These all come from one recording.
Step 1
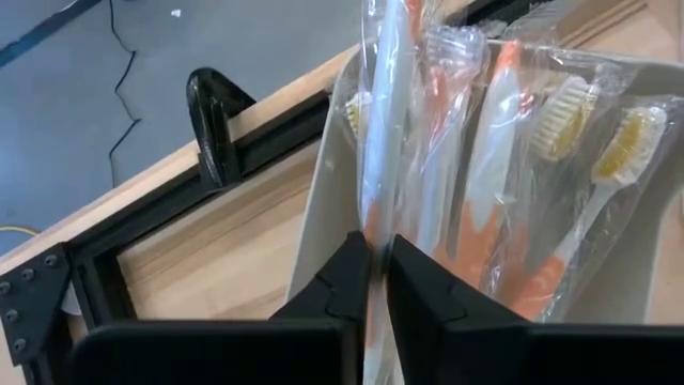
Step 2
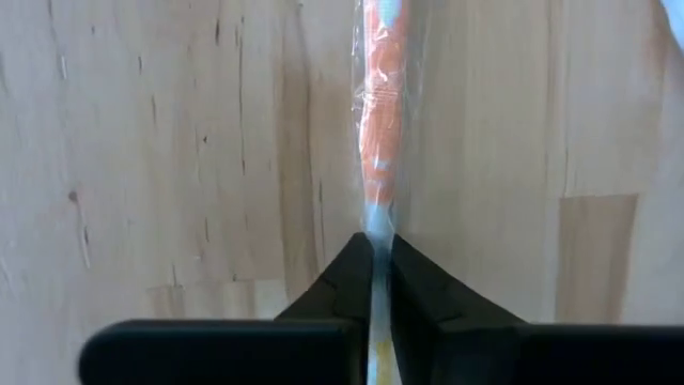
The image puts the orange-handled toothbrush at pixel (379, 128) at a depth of 10.2 centimeters.
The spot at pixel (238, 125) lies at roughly 9.8 centimeters from the camera.
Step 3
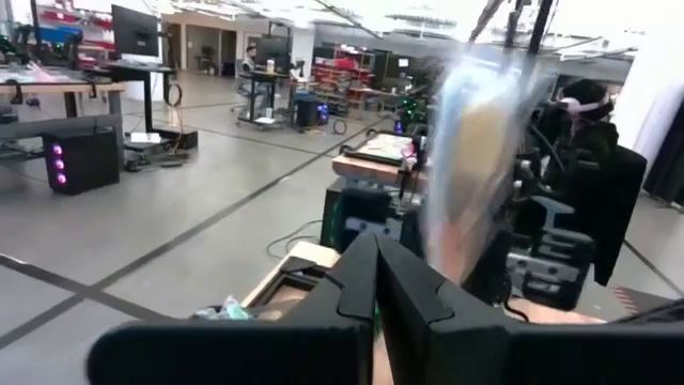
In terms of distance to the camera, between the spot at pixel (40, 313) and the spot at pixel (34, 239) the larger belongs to the spot at pixel (34, 239).
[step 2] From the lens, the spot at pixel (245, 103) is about 9.7 centimeters away.
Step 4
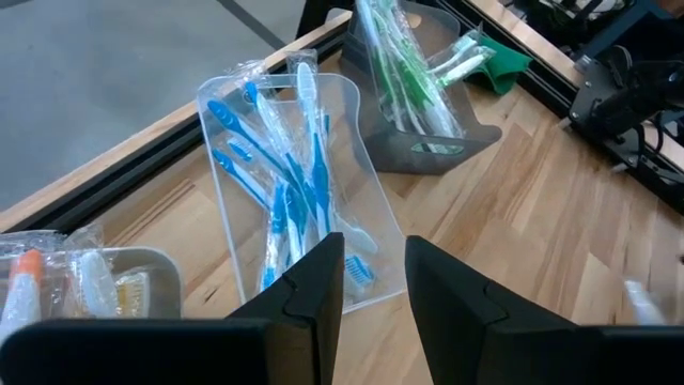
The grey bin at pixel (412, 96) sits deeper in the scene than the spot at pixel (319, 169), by 11.6 centimeters.
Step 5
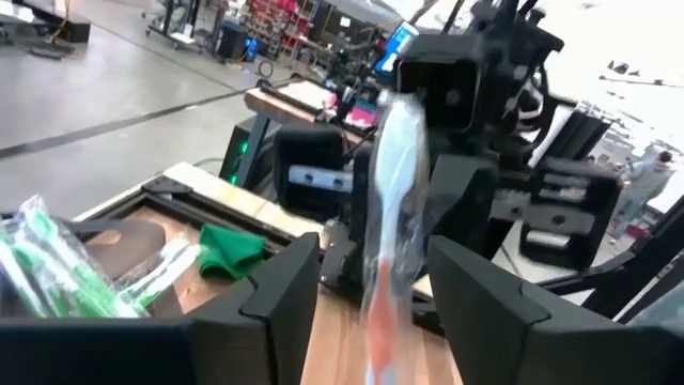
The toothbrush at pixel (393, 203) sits 11.6 centimeters from the camera.
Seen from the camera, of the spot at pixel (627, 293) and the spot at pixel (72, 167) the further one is the spot at pixel (72, 167).
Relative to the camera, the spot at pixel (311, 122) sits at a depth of 150.1 centimeters.
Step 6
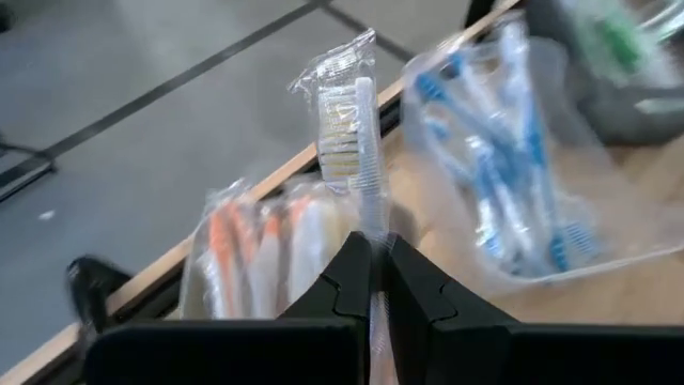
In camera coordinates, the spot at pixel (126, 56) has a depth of 171.7 centimeters.
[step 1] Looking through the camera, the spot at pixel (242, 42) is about 122.2 centimeters away.
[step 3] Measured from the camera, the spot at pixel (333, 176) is 425.4 centimeters away.
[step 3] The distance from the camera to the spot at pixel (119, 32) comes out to 334.8 centimeters.
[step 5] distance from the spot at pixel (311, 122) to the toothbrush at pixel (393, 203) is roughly 143.0 centimeters
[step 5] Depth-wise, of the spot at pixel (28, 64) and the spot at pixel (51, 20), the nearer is the spot at pixel (28, 64).
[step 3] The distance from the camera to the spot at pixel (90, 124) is 301.2 centimeters.
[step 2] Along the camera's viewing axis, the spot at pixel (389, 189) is 10.4 centimeters out.
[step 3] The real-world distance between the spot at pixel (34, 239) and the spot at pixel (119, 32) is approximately 220.2 centimeters.
